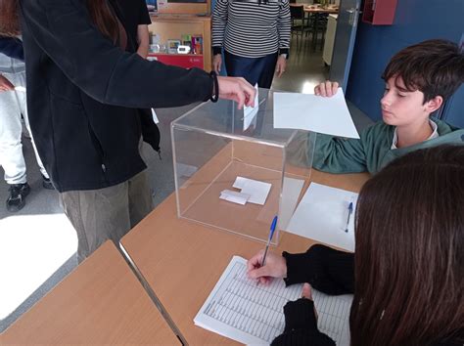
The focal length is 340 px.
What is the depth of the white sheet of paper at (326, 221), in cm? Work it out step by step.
Opposite edges: (286, 226), (354, 247)
True size parallel to the image plane ≈ 19.5 cm
Apparent size = √((354 - 286)² + (247 - 226)²) = 71 px
Depth = focal length × true size / apparent size = 340 × 19.5 / 71 = 93.4 cm
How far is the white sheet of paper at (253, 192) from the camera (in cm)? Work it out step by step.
Opposite edges: (232, 185), (268, 194)
True size parallel to the image plane ≈ 11.8 cm
Apparent size = √((268 - 232)² + (194 - 185)²) = 37 px
Depth = focal length × true size / apparent size = 340 × 11.8 / 37 = 108.4 cm
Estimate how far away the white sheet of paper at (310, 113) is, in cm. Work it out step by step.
Opposite edges: (272, 115), (351, 115)
True size parallel to the image plane ≈ 21.5 cm
Apparent size = 351 - 272 = 79 px
Depth = focal length × true size / apparent size = 340 × 21.5 / 79 = 92.5 cm
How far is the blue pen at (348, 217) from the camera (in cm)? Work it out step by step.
Opposite edges: (350, 201), (347, 232)
True size parallel to the image plane ≈ 8.7 cm
Apparent size = √((350 - 347)² + (232 - 201)²) = 31 px
Depth = focal length × true size / apparent size = 340 × 8.7 / 31 = 95.4 cm
